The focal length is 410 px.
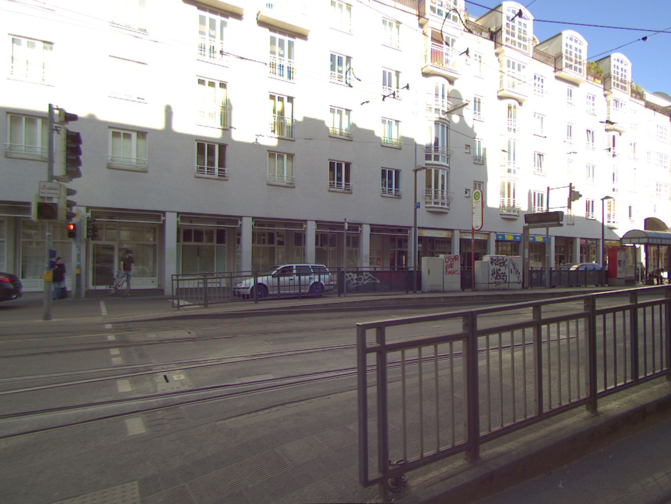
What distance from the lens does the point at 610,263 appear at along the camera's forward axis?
830 inches

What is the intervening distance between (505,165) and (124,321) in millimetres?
25760

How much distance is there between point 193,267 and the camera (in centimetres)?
2160

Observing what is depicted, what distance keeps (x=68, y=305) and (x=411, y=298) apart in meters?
11.3

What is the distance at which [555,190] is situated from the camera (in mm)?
30988

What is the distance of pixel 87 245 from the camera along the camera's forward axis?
1934cm

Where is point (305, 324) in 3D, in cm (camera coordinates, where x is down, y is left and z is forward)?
(158, 67, 940)

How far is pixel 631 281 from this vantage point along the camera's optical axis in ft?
62.6

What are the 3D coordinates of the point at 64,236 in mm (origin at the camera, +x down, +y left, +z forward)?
(-654, 12226, 19334)

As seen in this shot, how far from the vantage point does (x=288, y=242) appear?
23746mm

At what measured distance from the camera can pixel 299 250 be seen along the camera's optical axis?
78.9 ft

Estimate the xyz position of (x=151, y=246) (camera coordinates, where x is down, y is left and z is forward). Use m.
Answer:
(-0.25, 9.02, 20.85)

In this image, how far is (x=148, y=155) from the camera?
1771 cm

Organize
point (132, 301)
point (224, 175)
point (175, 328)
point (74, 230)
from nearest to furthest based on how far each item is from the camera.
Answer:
point (175, 328)
point (132, 301)
point (74, 230)
point (224, 175)

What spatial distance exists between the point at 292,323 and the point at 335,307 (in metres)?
2.21

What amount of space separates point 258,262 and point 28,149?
1100cm

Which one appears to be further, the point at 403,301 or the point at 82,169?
the point at 82,169

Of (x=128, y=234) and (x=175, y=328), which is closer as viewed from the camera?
(x=175, y=328)

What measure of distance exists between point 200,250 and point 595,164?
31.9 meters

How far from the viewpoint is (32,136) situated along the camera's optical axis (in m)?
16.0

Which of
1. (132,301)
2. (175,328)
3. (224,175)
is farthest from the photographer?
(224,175)

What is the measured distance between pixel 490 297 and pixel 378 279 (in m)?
4.00
